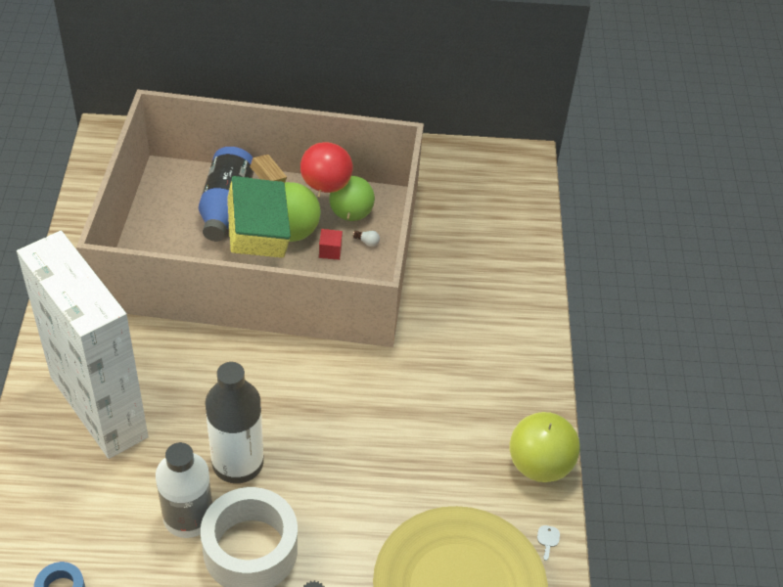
Find the depth of the cube @ column 330, row 244. (Unit: feet) Answer in JSON.
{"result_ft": 5.5}

what is distance of the key @ column 548, row 538 to the camera
(Unit: feet) Answer in JSON.
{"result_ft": 4.7}

Depth of the point at column 326, row 147 from the viewer? (Unit: feet) Answer in JSON.
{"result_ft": 5.4}

Camera-to-block @ column 267, row 168 range? (Unit: feet) Answer in JSON.
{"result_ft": 5.4}

